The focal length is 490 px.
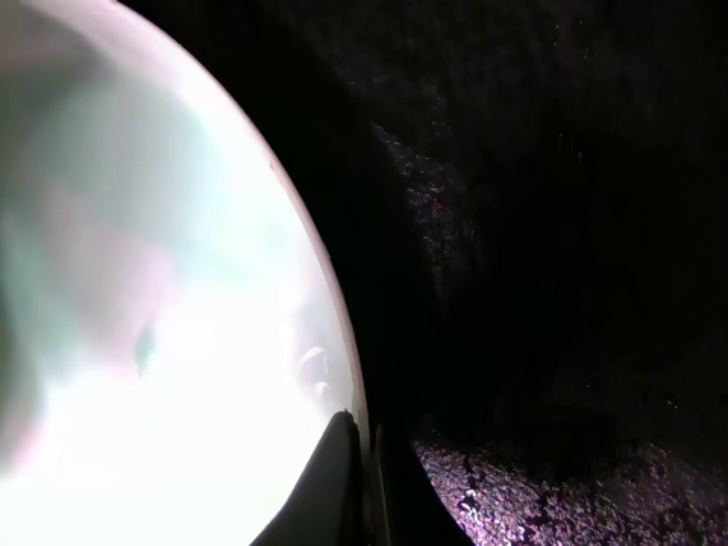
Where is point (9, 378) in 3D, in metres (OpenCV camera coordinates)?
(-0.097, 0.029, 0.132)

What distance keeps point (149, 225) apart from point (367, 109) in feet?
0.182

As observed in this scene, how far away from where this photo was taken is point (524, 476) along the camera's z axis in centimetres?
9.8

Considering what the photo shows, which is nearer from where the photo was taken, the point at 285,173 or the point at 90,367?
the point at 285,173

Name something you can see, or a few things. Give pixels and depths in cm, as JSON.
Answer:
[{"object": "tray floor", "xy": [604, 228], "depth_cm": 8.8}]

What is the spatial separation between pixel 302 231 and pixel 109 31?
6.2 centimetres

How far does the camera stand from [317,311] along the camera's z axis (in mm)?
102

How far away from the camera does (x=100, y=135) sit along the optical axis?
0.111m

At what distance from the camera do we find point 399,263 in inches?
3.94

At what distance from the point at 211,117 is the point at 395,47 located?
40 mm

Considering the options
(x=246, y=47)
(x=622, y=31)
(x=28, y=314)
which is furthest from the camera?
(x=28, y=314)

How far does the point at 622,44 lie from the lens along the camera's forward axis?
8.3cm

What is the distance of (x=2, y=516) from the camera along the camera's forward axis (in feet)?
0.447

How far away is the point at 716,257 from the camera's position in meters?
0.083

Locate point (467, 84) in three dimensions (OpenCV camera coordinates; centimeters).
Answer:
(1.9, -3.5, 9.2)

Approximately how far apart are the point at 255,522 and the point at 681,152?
116mm

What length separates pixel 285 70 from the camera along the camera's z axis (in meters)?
0.103

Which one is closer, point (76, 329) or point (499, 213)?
point (499, 213)
